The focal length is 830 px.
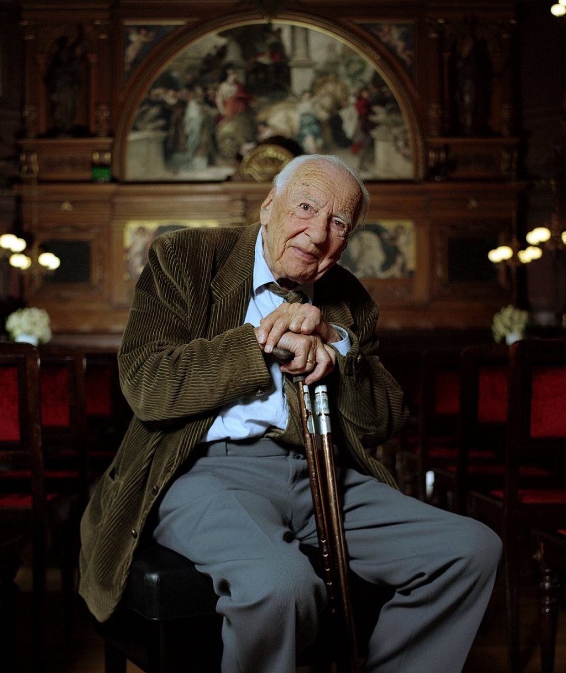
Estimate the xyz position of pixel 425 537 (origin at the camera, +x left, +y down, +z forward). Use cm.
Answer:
(-33, 46, 190)

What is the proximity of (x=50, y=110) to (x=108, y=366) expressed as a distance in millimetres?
7368

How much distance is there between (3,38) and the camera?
10.8 meters

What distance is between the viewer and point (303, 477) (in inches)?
81.9

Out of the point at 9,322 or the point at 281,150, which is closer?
the point at 9,322

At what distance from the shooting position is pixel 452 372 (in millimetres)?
4171

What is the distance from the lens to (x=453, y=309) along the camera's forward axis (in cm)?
1053

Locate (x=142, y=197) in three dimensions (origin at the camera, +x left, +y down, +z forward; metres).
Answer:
(1.77, -1.74, 10.45)

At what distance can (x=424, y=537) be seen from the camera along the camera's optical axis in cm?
190

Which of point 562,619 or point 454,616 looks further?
point 562,619

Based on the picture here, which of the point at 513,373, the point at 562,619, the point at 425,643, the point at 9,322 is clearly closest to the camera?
the point at 425,643

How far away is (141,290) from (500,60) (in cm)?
997

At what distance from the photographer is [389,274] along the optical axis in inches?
413

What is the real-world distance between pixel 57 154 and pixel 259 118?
262 cm

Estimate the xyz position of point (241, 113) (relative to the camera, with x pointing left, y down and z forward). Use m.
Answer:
(0.52, -2.84, 10.59)

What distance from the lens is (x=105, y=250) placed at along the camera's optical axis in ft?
34.4

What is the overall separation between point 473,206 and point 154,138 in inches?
164

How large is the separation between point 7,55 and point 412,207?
5575 mm

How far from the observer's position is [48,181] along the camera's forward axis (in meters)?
10.5

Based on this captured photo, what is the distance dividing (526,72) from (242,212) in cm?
423

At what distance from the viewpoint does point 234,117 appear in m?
10.6

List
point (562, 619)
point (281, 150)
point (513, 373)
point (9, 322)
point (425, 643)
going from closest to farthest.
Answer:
point (425, 643) → point (513, 373) → point (562, 619) → point (9, 322) → point (281, 150)

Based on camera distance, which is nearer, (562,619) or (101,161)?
(562,619)
